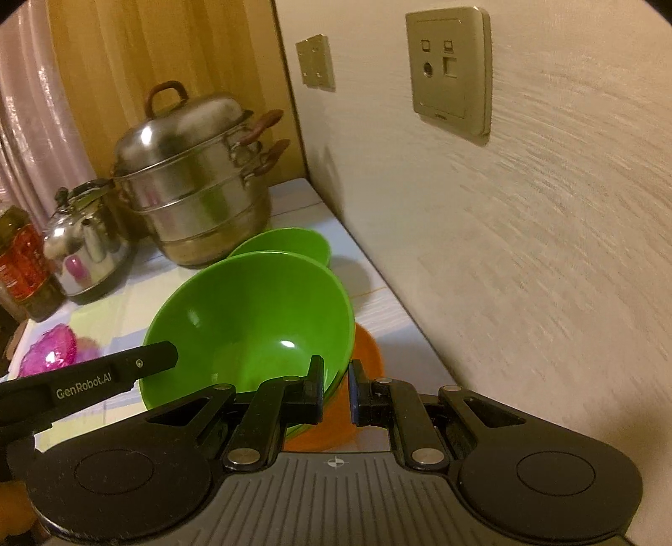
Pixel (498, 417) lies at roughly 7 centimeters from the camera.
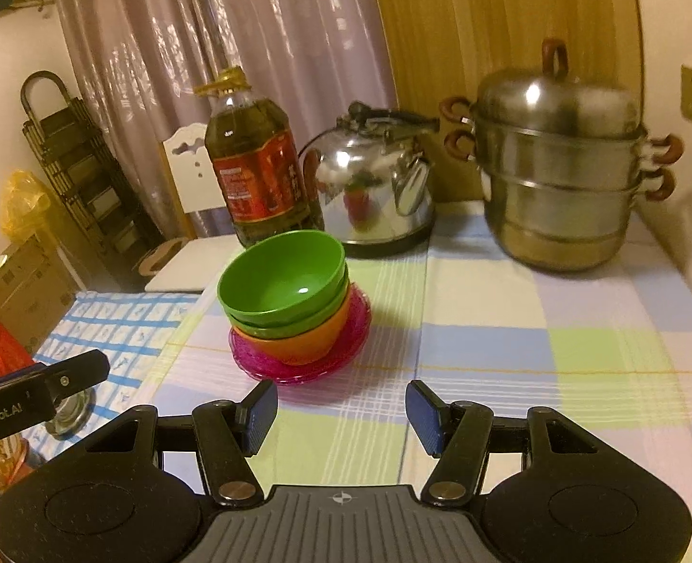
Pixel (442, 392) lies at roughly 39 centimeters from the camera.
